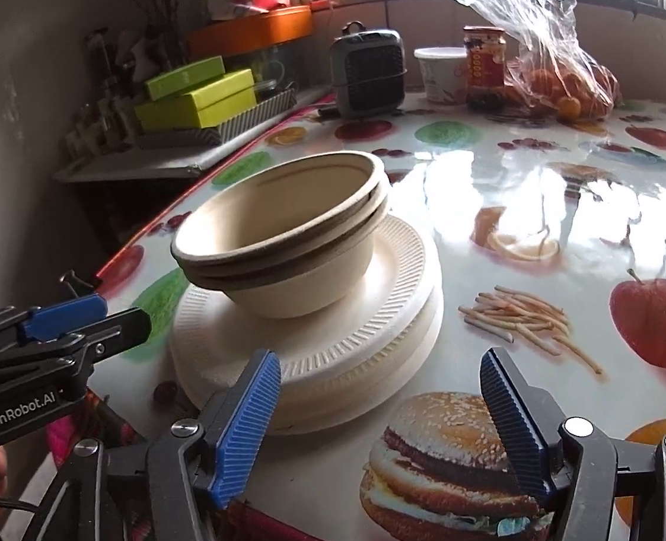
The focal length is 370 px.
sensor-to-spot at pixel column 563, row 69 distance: 40.8 cm.
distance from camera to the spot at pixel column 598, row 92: 38.7 cm.
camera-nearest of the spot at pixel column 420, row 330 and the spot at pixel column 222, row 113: The spot at pixel column 420, row 330.
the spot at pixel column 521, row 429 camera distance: 7.7 cm.
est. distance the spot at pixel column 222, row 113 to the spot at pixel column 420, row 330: 59.8 cm.
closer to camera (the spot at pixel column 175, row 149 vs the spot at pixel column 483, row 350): The spot at pixel column 483, row 350.
